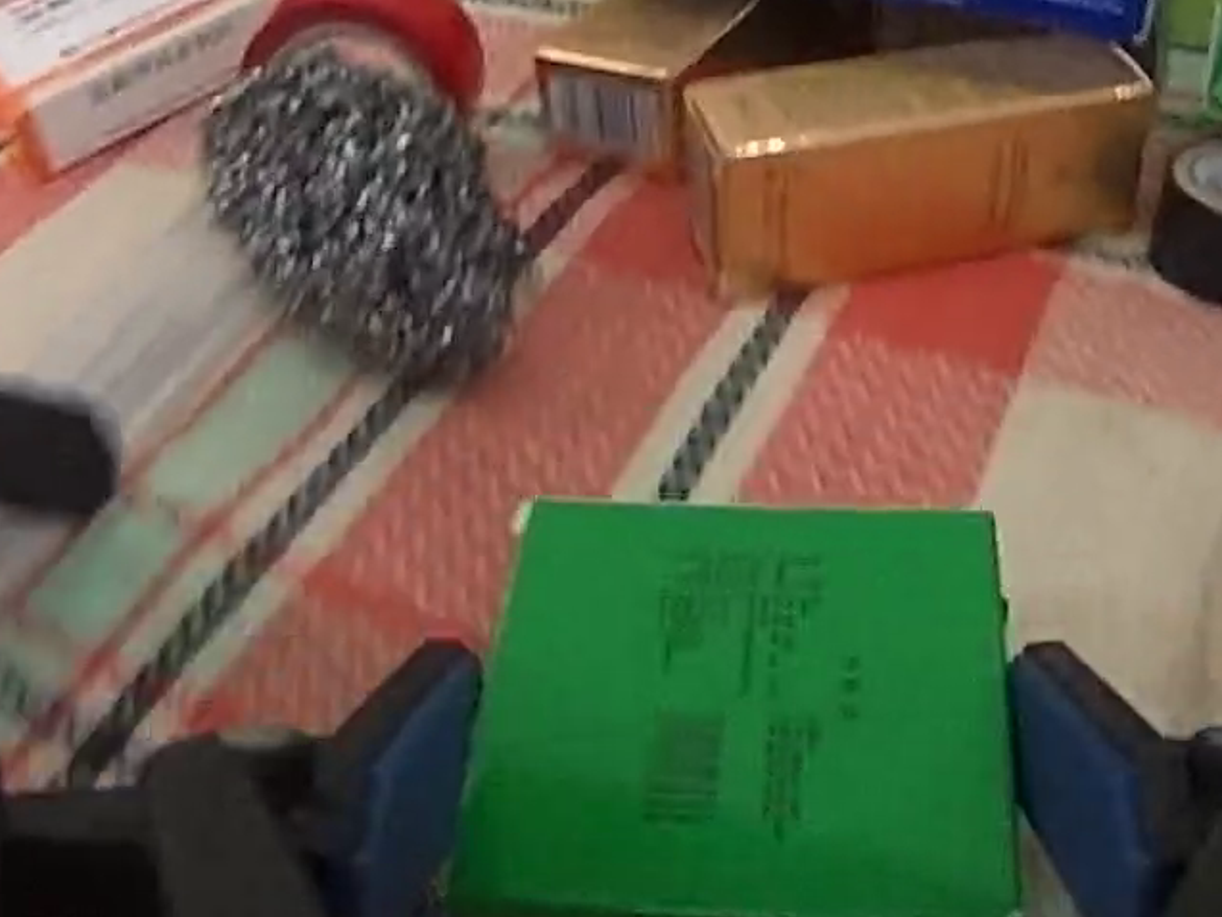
What's the range from the camera to the brown box seen at (x=942, y=152)? No need to be exact. Answer: around 24 centimetres
What's the range from the camera to the green box seen at (x=739, y=766)? No need to be exact. Answer: around 13 centimetres
Can you estimate how wide the brown box seen at (x=942, y=152) actually is? No need to be exact. Answer: around 4 centimetres
How far would I have to move to get from the green box seen at (x=739, y=766) to the brown box seen at (x=942, y=152) in a straight line? No need to be exact. Answer: around 14 centimetres
